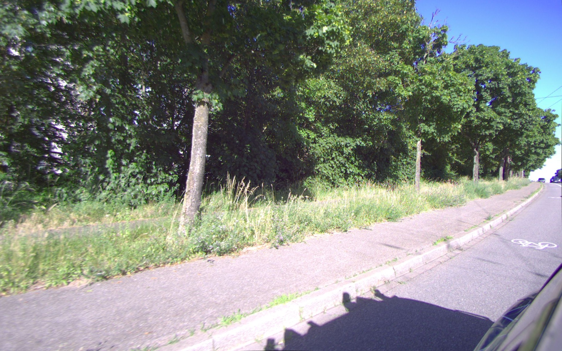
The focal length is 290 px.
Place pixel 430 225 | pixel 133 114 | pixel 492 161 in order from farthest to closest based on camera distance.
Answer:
1. pixel 492 161
2. pixel 133 114
3. pixel 430 225

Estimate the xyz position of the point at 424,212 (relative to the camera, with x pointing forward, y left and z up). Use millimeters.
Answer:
(9790, -4973, -1321)

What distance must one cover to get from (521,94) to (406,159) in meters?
7.88

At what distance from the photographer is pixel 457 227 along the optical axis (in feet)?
24.3

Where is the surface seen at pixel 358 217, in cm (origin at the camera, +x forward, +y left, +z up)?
(741, -207, -110)

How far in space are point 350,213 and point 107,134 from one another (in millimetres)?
7080

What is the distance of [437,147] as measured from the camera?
27.6 meters

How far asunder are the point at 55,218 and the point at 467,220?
10527 millimetres

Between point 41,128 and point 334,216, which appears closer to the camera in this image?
point 334,216

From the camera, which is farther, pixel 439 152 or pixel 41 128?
pixel 439 152

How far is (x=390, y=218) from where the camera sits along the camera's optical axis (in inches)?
330

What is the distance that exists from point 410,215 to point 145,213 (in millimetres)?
7792

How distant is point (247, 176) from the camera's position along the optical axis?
11.7 meters

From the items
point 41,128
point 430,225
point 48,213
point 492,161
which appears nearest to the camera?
point 48,213

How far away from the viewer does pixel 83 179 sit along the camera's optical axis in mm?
7965

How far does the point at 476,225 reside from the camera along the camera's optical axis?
7667 mm

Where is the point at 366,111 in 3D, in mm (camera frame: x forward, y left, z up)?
(16024, -4920, 3230)

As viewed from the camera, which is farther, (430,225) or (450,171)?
(450,171)

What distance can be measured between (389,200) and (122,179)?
26.8ft

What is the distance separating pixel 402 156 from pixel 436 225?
16020mm

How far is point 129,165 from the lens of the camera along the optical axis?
8.49 metres

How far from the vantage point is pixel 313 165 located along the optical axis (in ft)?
46.6

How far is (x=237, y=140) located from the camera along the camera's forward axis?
11.5m
